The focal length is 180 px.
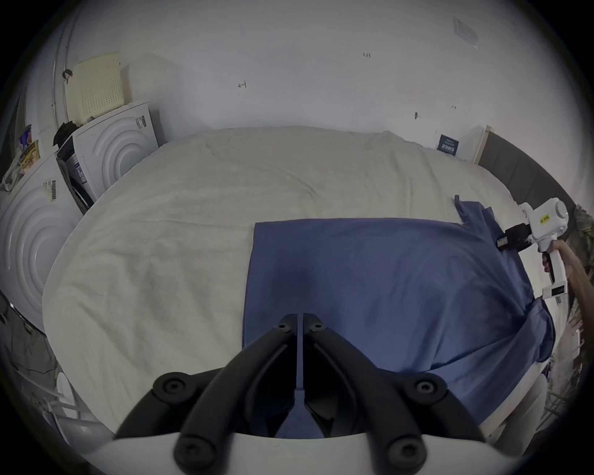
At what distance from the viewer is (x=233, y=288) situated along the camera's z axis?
0.651 ft

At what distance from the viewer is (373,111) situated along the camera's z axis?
2.435ft

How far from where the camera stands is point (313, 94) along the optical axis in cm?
71.7

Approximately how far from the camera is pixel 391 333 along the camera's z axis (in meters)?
0.157

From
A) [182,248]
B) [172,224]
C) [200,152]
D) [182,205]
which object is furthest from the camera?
[200,152]

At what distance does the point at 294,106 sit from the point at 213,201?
0.797m

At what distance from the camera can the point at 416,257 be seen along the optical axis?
0.728 ft

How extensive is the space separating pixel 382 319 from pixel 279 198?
25.3 centimetres

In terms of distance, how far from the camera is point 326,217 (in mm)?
281

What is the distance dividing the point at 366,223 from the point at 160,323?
0.329 m

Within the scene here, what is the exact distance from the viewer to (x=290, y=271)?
0.215m

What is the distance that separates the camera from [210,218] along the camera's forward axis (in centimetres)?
27.9

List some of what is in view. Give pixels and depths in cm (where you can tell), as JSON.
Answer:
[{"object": "blue shirt", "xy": [385, 273], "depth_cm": 20.6}, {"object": "grey headboard", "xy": [530, 179]}]

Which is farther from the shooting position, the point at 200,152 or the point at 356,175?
the point at 200,152

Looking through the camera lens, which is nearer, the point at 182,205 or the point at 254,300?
the point at 254,300

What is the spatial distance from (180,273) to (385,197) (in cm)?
38.9

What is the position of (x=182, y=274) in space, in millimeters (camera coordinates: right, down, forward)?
(-157, 50, 206)

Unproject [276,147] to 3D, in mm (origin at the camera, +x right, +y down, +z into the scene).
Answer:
(-69, -296, 522)
